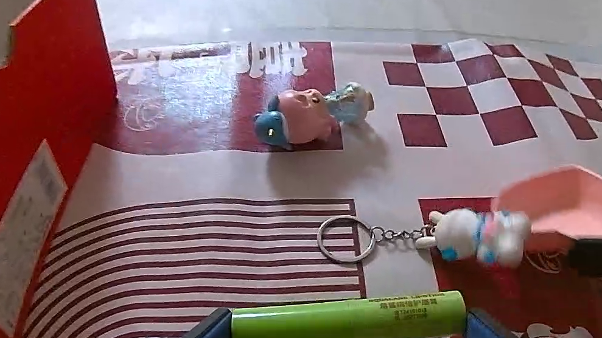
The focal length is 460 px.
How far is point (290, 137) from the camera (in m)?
0.254
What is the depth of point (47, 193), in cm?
20.4
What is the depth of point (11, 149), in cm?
16.7
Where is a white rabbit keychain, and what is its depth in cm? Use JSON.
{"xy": [491, 237], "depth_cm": 20.1}
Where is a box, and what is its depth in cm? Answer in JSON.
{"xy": [7, 53], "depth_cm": 15.9}
